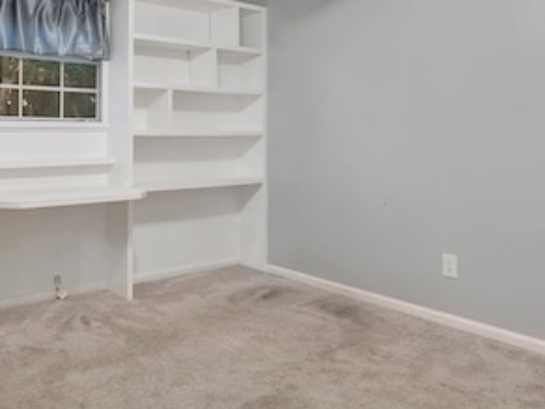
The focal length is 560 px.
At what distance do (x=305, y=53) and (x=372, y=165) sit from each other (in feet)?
3.23

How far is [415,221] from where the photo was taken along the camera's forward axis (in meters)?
3.52

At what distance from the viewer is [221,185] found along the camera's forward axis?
420 centimetres

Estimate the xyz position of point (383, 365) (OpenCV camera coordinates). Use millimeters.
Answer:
(501, 738, 2813)

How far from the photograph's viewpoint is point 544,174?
9.77 ft

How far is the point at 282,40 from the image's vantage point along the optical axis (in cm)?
418

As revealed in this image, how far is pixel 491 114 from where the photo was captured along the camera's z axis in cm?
313

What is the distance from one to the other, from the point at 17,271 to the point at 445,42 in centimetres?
294

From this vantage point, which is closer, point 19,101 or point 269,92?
point 19,101

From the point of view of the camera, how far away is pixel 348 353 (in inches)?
115

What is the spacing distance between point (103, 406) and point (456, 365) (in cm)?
164

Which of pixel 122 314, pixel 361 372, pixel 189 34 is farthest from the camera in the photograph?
pixel 189 34

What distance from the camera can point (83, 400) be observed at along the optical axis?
2.30 metres

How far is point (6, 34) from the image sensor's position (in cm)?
311

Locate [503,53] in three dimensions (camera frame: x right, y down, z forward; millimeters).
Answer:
(1194, -807, 3047)

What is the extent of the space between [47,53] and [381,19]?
83.9 inches

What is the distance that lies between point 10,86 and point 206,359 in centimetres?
208

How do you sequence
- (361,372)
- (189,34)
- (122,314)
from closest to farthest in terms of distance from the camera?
(361,372)
(122,314)
(189,34)

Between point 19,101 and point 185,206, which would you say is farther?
point 185,206

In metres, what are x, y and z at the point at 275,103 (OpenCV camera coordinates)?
(0.01, -0.79, 4.30)

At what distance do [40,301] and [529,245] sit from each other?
9.38 ft

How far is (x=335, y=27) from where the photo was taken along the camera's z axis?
12.6 ft

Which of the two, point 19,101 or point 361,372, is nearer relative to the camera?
point 361,372
